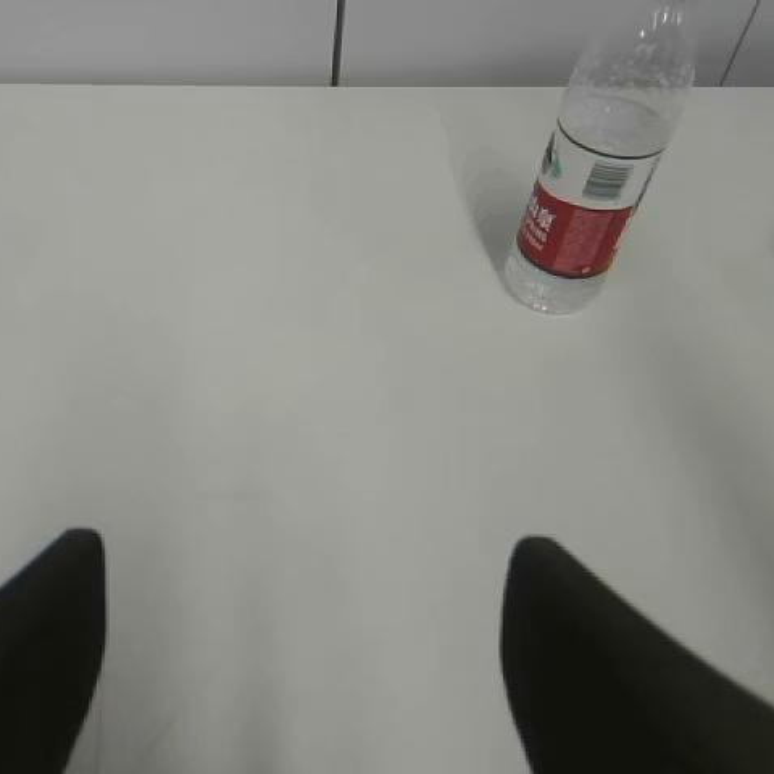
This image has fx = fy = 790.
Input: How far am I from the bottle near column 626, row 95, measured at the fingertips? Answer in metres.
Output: 0.380
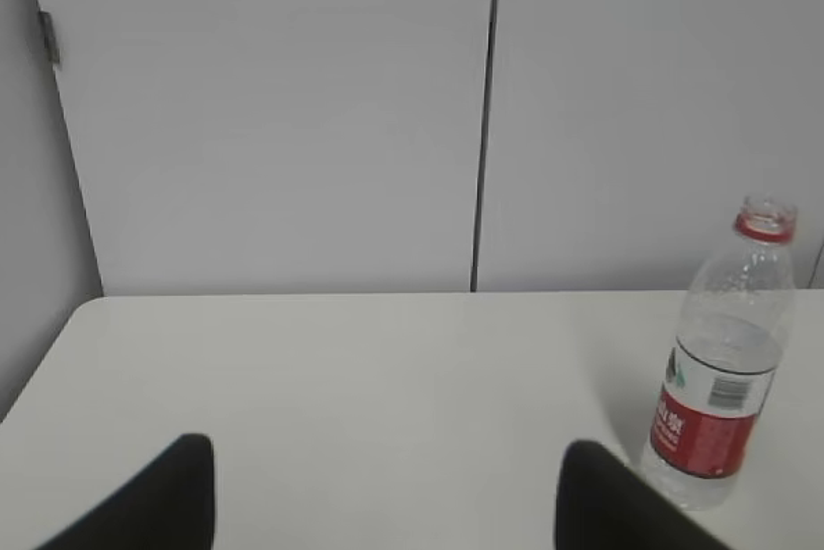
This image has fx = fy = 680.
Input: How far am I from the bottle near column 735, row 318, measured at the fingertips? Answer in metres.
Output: 0.358
